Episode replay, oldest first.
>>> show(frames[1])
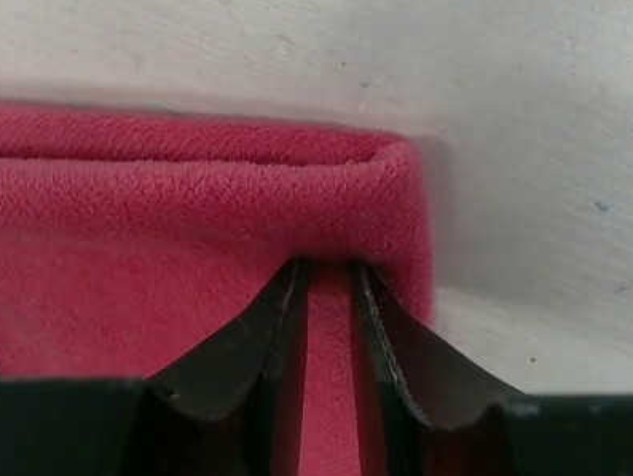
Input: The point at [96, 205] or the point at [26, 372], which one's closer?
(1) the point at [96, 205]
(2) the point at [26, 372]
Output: (1) the point at [96, 205]
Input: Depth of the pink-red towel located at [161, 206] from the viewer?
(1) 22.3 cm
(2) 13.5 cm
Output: (2) 13.5 cm
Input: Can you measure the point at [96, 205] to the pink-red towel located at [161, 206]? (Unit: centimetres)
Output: 1.5 cm
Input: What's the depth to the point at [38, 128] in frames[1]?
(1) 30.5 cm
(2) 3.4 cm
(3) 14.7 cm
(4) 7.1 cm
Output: (3) 14.7 cm
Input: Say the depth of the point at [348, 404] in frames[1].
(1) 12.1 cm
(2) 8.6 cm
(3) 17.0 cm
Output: (3) 17.0 cm
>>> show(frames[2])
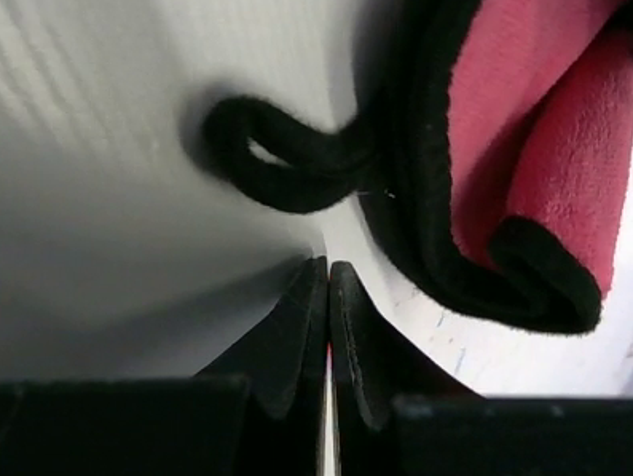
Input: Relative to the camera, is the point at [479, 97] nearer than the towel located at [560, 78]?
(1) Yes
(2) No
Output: (1) Yes
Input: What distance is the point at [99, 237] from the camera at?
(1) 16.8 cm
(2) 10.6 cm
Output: (2) 10.6 cm
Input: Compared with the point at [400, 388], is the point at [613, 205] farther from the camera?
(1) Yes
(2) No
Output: (1) Yes
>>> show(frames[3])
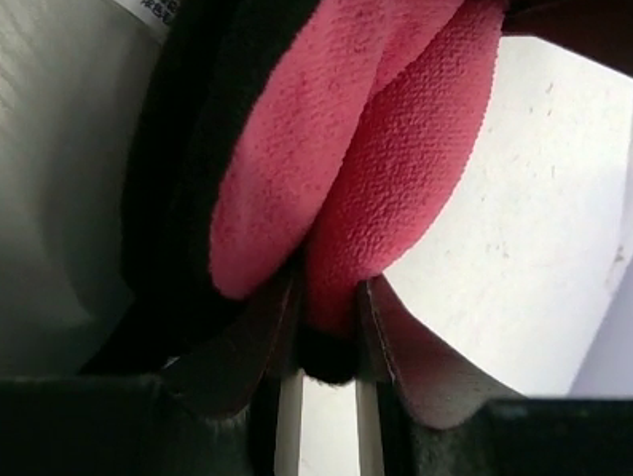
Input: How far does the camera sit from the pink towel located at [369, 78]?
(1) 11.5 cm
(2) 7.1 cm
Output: (1) 11.5 cm
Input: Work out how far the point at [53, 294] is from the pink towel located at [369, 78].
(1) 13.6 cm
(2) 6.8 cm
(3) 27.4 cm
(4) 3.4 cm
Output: (2) 6.8 cm
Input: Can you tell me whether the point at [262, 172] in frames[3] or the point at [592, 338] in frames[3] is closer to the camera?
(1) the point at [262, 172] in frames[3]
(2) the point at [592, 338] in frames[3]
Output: (1) the point at [262, 172] in frames[3]
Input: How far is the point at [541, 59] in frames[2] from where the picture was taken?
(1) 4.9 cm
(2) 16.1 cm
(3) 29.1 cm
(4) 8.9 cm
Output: (2) 16.1 cm
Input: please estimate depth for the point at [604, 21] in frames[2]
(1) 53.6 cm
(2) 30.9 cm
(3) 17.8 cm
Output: (3) 17.8 cm
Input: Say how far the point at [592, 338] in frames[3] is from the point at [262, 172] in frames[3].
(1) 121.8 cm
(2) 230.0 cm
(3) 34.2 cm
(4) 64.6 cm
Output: (4) 64.6 cm
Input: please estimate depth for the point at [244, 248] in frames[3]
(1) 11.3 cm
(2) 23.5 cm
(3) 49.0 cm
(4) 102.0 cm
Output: (1) 11.3 cm
